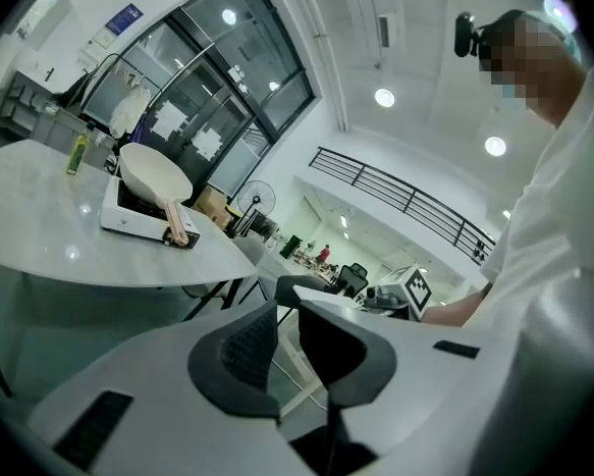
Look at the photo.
<question>How far away from the viewer does pixel 306,210 sit?</question>
<answer>5.42 m.</answer>
<question>Estimate the distance from the camera to pixel 236,300.</question>
<answer>1.70 m.</answer>
<question>Looking at this photo, is pixel 412,209 farther from the camera than pixel 336,209? Reply YES or NO.</question>
<answer>NO.</answer>
